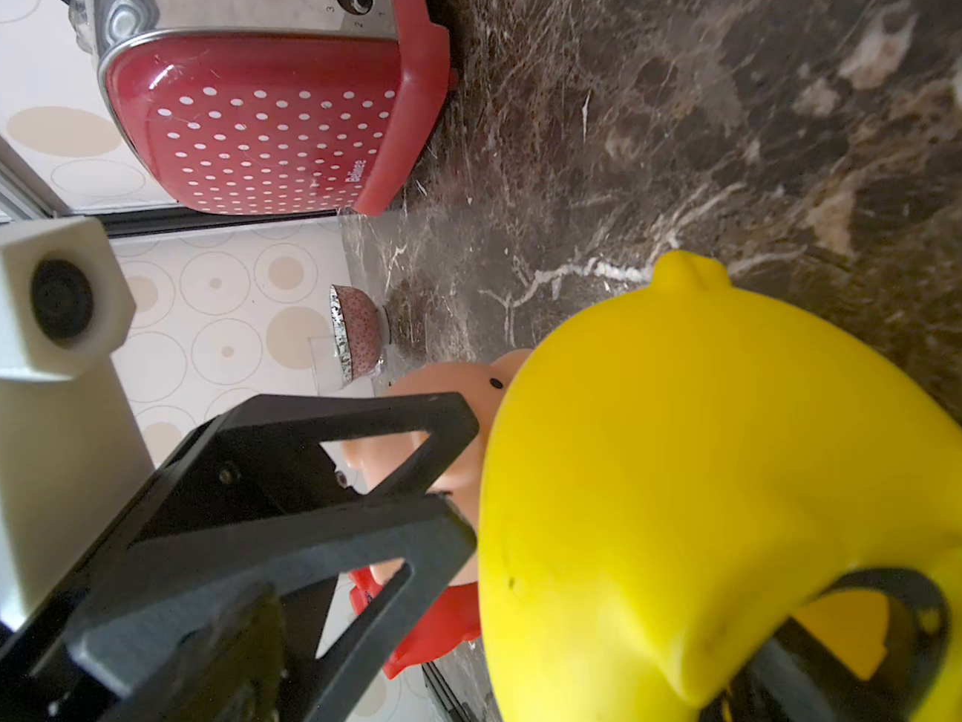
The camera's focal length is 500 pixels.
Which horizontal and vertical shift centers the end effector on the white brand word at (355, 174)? Left by 11.8 cm and up by 0.8 cm.
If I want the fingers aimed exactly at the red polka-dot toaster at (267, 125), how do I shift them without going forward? Left by 14.2 cm and up by 5.3 cm.
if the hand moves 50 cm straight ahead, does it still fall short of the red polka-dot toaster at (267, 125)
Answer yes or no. No.
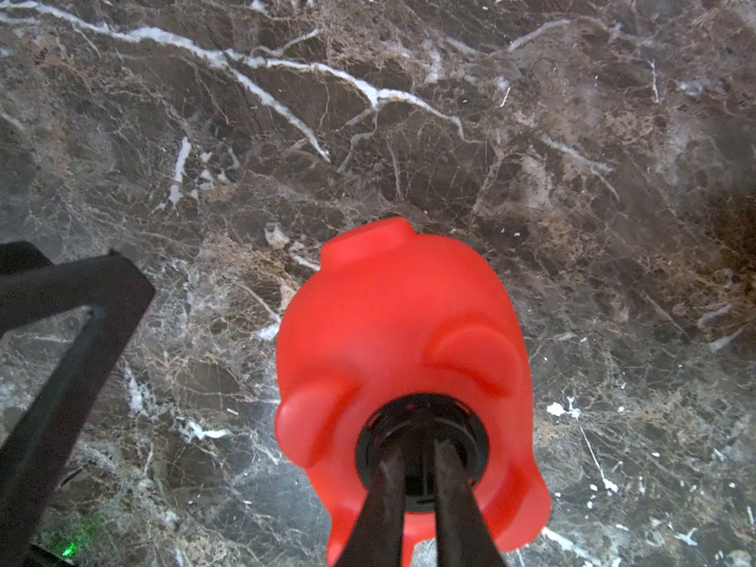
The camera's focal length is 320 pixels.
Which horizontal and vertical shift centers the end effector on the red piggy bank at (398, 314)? Left by 0.7 cm and up by 3.6 cm.
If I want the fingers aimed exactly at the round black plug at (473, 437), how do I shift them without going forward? Right by 1.6 cm and up by 0.2 cm.
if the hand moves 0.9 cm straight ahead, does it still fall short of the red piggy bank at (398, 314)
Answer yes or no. Yes.
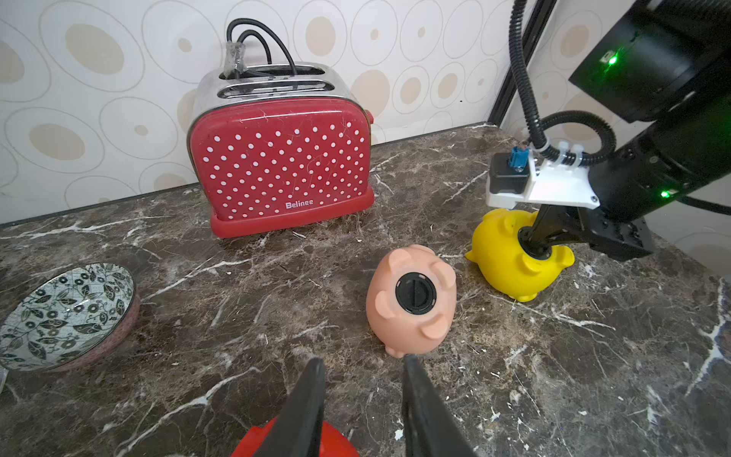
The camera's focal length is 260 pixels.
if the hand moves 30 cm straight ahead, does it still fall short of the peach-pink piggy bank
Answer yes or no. No.
